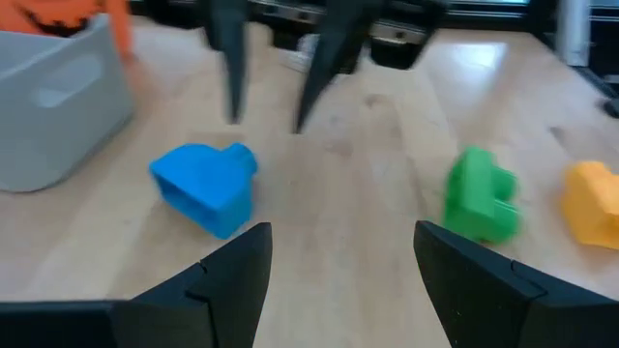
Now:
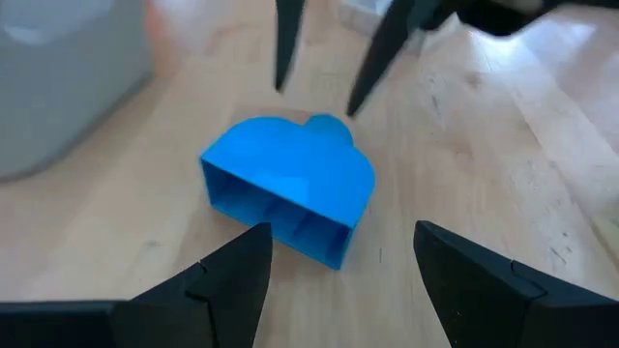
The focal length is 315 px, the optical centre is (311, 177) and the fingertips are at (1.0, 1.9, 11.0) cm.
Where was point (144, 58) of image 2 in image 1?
[124, 104]
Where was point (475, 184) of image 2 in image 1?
[347, 176]
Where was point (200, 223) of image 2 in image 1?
[157, 209]
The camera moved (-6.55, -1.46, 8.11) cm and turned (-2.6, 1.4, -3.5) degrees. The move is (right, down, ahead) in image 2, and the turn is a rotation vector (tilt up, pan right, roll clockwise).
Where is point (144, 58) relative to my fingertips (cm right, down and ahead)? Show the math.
Same point in image 1: (124, 104)
Lens distortion: small, but the parallax is too slight for a reliable depth
Depth by eye ≈ 19.1 cm
Right of the camera ≈ -10.3 cm
Down from the camera ≈ -7.3 cm
Offset = (right, down, depth) - fingertips = (-10.3, -7.3, 19.1) - (1.0, 1.9, 11.0) = (-11.3, -9.2, 8.1) cm
Between the fingers? no
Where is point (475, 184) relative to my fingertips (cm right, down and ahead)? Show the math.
Same point in image 1: (347, 176)
Lens distortion: small
Corrected for the turn = (347, 176) rotated by (2.6, -1.4, 3.5) degrees = (340, 164)
Parallax in x = 340 - 475 = -135 px
Pixels from centre = 340 - 311 = 29 px
Depth = (focal length * move right - pixels from centre * move ahead) / parallax = (315 * (-6.55) - 29 * 8.11) / (-135) = (-2063.25 - 235.19) / (-135) = -2298.44 / (-135) = 17.0 cm
Right of the camera = (x - centre x) * depth / focal length = (475 - 311) * 17.0 / 315 = 8.9 cm
Down from the camera = (y - centre y) * depth / focal length = (184 - 177) * 17.0 / 315 = 0.4 cm
Offset = (right, down, depth) - fingertips = (8.9, 0.4, 17.0) - (1.0, 1.9, 11.0) = (7.9, -1.5, 6.0) cm
Between the fingers? no
